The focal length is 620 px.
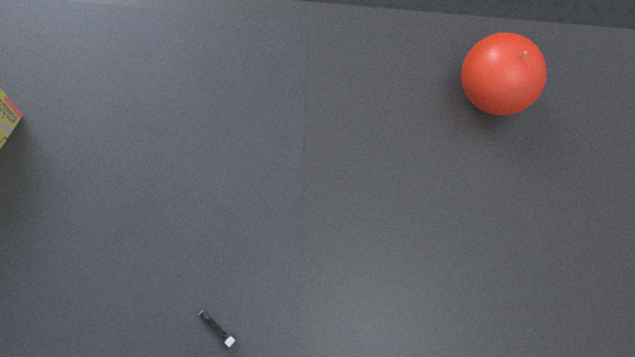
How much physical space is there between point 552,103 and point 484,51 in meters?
0.115

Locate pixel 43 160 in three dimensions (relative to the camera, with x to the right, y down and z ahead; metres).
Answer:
(-0.240, -0.016, 0.546)

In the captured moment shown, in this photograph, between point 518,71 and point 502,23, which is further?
point 502,23

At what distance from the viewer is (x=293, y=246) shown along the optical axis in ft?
1.830

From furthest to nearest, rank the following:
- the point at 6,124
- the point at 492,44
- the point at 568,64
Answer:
1. the point at 568,64
2. the point at 492,44
3. the point at 6,124

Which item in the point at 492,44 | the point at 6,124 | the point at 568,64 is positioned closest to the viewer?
the point at 6,124

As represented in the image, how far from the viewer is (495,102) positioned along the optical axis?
574 mm

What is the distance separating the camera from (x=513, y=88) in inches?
22.12

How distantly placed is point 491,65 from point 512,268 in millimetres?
189

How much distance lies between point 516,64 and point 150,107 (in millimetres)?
334

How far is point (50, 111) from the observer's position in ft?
1.833

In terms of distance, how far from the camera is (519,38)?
57.3 centimetres

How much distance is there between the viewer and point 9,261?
1.708ft

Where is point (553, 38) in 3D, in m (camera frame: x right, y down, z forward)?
(0.248, -0.147, 0.656)

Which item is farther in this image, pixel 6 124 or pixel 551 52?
pixel 551 52

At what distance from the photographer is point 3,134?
537 millimetres

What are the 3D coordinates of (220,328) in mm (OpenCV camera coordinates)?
(-82, 126, 523)

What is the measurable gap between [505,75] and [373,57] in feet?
0.432

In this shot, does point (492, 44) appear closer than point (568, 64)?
Yes

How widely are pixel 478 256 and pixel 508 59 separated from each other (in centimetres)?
18.1

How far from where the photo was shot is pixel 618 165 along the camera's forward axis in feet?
2.059

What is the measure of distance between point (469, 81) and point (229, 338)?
1.039 ft

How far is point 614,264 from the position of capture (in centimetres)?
59.9
